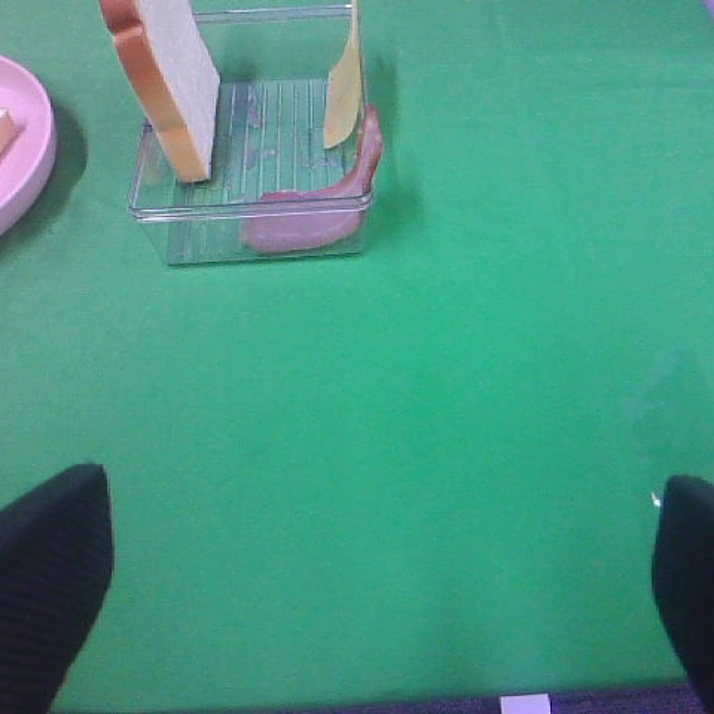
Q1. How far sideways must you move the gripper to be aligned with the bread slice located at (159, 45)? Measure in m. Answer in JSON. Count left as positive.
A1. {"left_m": 0.120}

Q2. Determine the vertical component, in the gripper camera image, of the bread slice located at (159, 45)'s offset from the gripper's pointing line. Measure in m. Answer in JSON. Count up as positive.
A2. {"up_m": 0.072}

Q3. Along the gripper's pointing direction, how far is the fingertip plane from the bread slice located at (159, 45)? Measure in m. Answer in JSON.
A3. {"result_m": 0.344}

